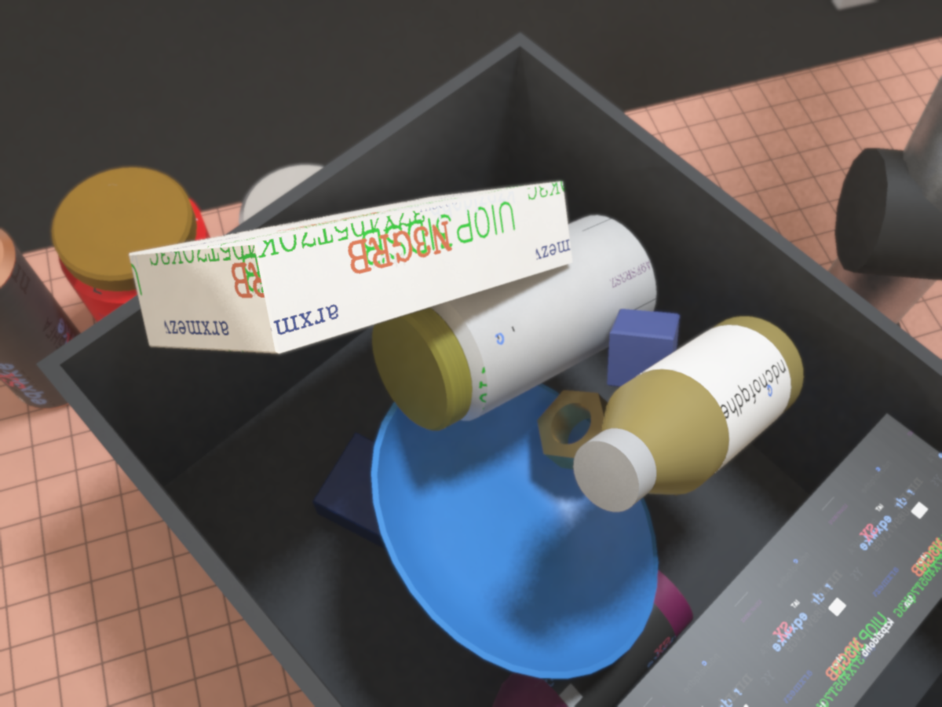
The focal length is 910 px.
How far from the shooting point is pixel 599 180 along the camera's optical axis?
51.6 cm

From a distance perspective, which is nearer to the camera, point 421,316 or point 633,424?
point 633,424

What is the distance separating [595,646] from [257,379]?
24.6cm

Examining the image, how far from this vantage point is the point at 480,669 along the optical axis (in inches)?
19.87

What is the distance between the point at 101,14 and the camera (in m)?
1.595

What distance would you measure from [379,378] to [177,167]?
3.300 feet

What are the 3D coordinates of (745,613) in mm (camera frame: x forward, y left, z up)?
(368, -111, -105)

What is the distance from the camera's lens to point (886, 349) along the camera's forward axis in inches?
16.72

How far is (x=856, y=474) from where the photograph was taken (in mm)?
397

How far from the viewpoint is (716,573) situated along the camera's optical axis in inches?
20.99

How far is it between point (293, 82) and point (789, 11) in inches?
35.49

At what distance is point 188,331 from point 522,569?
22.3 centimetres

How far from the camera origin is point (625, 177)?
49.6 centimetres

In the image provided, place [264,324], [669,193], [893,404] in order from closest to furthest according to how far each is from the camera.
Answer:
[264,324] → [893,404] → [669,193]

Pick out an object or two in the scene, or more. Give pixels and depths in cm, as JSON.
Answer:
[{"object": "bowl", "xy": [512, 541], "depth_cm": 48.6}, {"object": "block", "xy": [640, 342], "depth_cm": 43.3}]

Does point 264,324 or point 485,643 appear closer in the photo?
point 264,324

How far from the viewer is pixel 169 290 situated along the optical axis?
356mm

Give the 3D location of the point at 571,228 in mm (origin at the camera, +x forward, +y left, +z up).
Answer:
(475, -52, 65)
